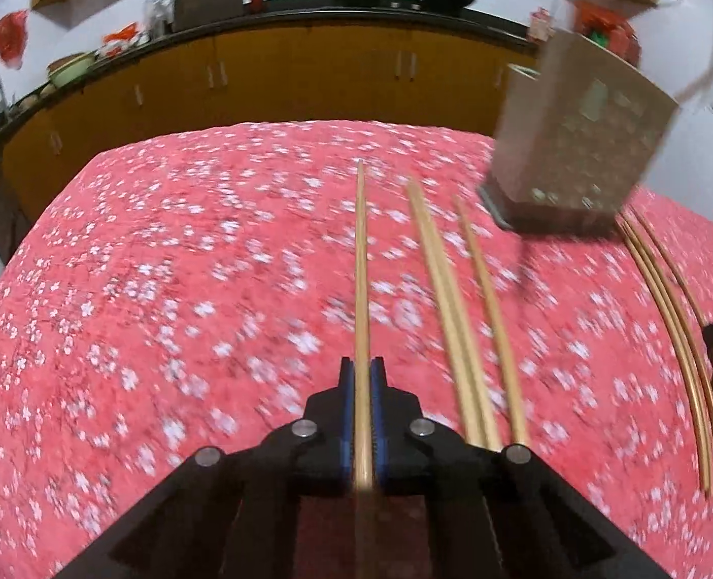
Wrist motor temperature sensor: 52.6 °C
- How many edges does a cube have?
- Twelve edges
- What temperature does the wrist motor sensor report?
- 52.6 °C
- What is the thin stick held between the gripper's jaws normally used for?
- It is normally used as one of a pair for picking up food when eating.
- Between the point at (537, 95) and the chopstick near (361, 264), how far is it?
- 14.6 cm.
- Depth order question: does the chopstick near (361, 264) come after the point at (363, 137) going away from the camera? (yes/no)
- No.
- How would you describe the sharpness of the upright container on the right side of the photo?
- The container appears noticeably blurred.
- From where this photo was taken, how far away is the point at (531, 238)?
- 19.8 cm.
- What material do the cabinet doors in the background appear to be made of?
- Wood or a wood-like material
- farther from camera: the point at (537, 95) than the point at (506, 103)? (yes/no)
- No.
